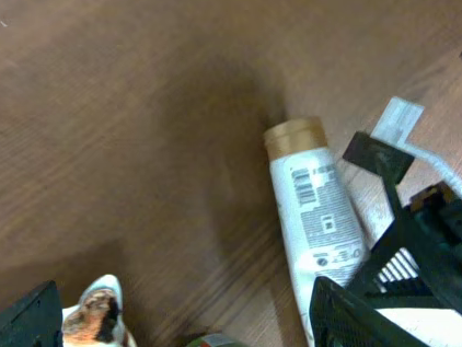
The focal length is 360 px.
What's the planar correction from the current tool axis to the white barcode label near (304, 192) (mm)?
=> Right: 86 mm, down: 57 mm.
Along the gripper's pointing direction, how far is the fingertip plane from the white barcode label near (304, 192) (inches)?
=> 6.3 in.
